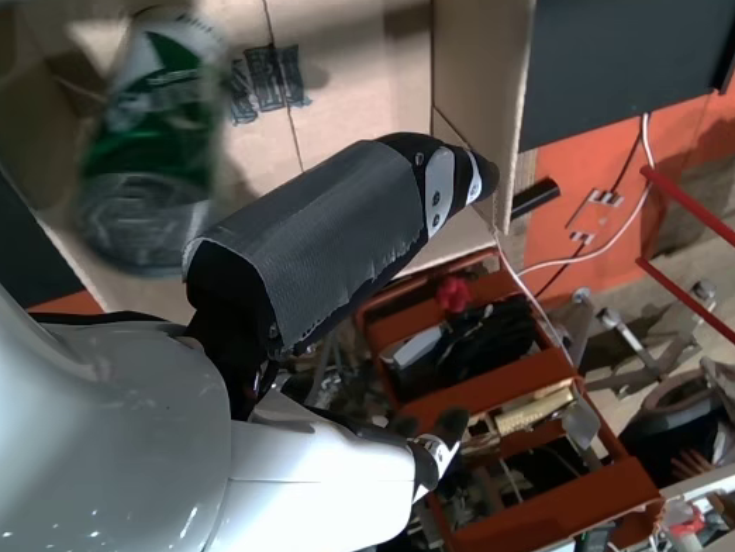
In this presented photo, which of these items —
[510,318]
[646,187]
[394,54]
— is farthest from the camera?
[646,187]

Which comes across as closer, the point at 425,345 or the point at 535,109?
the point at 535,109

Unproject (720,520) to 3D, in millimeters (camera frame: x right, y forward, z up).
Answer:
(904, 1466, -627)

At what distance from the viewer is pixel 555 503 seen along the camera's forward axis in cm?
109.0

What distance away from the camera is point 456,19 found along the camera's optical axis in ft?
0.943

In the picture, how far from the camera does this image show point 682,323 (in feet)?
7.885

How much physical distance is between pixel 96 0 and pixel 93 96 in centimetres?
5.0

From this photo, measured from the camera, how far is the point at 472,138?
0.321m

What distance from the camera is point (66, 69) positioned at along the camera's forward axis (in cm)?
26.9

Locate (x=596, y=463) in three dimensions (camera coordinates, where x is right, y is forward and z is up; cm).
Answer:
(65.6, 162.5, -53.9)

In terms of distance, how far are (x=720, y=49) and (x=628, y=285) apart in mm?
1811

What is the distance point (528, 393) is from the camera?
4.082ft

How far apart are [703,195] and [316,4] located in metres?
1.888

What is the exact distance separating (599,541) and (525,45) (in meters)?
1.138

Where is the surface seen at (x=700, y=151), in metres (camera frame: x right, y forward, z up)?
(0.985, 1.646, 0.370)

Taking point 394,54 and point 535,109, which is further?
point 535,109

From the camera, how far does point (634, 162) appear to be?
159.3 cm

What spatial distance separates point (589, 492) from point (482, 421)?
0.979 feet

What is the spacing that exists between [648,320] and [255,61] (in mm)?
2355

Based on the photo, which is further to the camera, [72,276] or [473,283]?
[473,283]

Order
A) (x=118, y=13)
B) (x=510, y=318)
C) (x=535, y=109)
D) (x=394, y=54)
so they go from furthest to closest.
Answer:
(x=510, y=318), (x=535, y=109), (x=394, y=54), (x=118, y=13)

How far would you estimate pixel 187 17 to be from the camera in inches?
10.04

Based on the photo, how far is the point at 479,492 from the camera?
1.422 m
